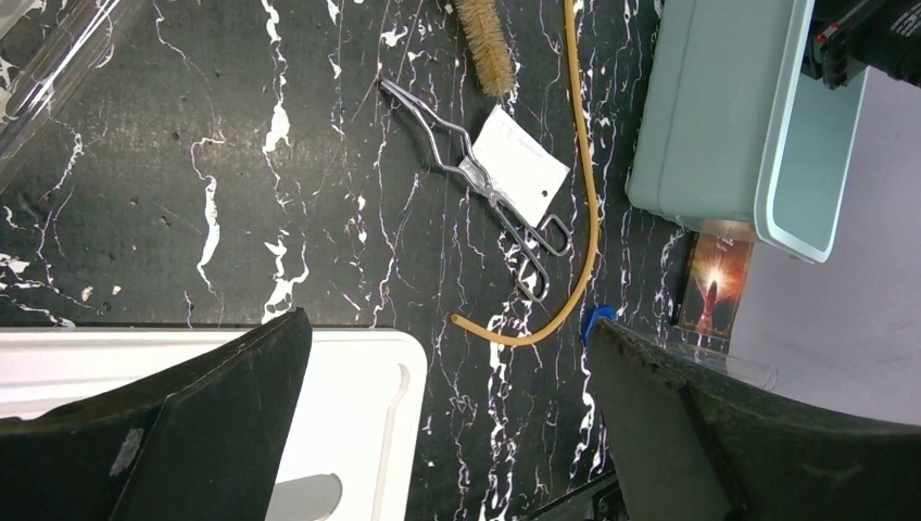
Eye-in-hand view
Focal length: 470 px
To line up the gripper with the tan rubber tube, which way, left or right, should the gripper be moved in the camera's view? right
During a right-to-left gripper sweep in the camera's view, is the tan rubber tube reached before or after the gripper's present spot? before
